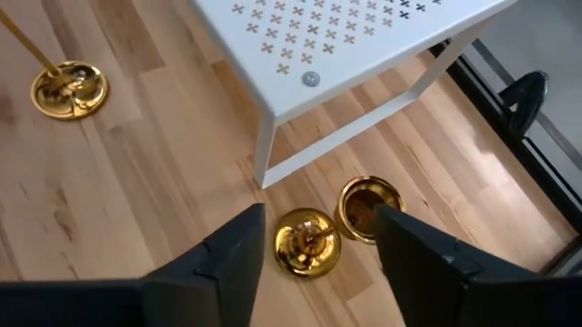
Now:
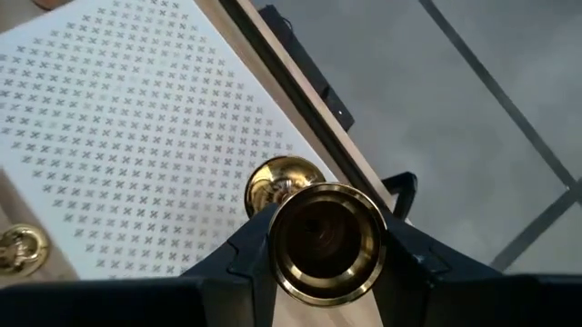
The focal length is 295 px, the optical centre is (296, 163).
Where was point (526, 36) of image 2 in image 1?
[560, 62]
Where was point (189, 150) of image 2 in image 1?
out of view
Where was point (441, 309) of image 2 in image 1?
on the gripper
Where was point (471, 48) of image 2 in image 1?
[506, 68]
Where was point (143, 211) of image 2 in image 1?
out of view
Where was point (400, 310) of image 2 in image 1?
on the gripper
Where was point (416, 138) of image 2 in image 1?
hidden
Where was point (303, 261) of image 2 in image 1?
moved
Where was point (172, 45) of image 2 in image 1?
out of view
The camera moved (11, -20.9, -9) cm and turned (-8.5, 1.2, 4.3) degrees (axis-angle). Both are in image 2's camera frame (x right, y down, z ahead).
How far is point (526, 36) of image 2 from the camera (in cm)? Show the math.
Match in image 1: (560, 62)
Lens distortion: small
With the camera's turn undone = (560, 62) rotated by (8.5, -1.2, -4.3) degrees = (557, -8)
Disparity in y = -8 - 36 = -44 px
Pixels from centre = -8 - 163 = -171 px
Depth = (focal length * move down - pixels from centre * move ahead) / disparity = (295 * (-20.9) - (-171) * (-9)) / (-44) = (-6165.5 - 1539) / (-44) = -7704.5 / (-44) = 175.1 cm
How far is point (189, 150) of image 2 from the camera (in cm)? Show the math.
Match in image 1: out of view, so can't triangulate
Depth by eye: about 27.7 cm
